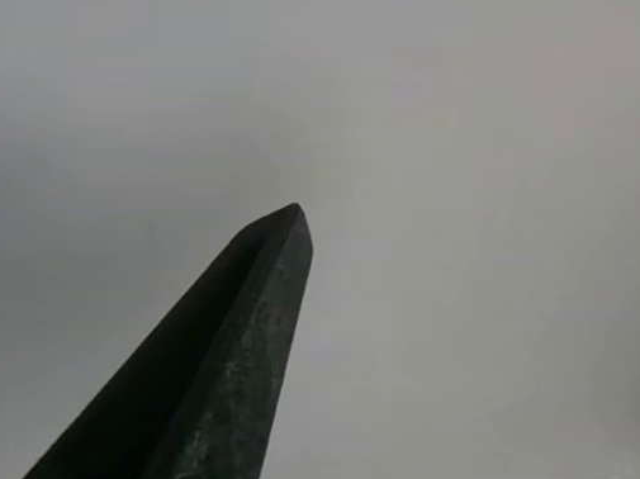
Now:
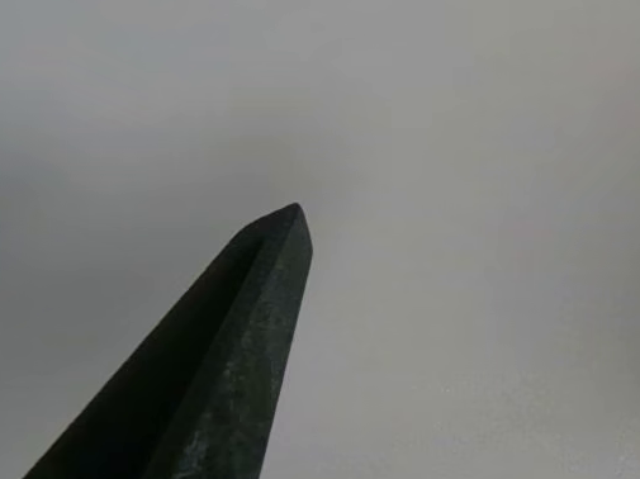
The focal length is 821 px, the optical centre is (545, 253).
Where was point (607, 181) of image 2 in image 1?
[590, 241]
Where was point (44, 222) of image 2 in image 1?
[49, 293]
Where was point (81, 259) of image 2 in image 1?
[84, 327]
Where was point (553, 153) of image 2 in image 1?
[537, 215]
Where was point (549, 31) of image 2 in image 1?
[533, 96]
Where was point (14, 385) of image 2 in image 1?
[21, 450]
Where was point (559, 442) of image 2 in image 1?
out of view
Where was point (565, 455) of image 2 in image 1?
out of view
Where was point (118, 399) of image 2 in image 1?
on the gripper
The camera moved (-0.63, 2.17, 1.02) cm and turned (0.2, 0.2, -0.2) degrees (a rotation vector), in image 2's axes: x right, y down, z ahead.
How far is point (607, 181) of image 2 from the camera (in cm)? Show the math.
Match in image 1: (590, 241)
Lens distortion: small
Corrected for the turn = (590, 241) rotated by (-0.2, -0.2, 0.2) degrees = (587, 244)
Shift in y = 244 - 181 = 63 px
Pixels from centre = 244 - 253 = -9 px
Depth = (focal length * move down - pixels from centre * move ahead) / shift = (821 * 2.17 - (-9) * 1.02) / 63 = (1781.57 - (-9.18)) / 63 = 1790.75 / 63 = 28.4 cm
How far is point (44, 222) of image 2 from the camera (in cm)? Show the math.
Match in image 1: (49, 293)
Lens distortion: small
Corrected for the turn = (49, 293) rotated by (-0.2, -0.2, 0.2) degrees = (45, 294)
Shift in y = 294 - 222 = 72 px
Pixels from centre = 294 - 253 = 41 px
Depth = (focal length * move down - pixels from centre * move ahead) / shift = (821 * 2.17 - 41 * 1.02) / 72 = (1781.57 - 41.82) / 72 = 1739.75 / 72 = 24.2 cm
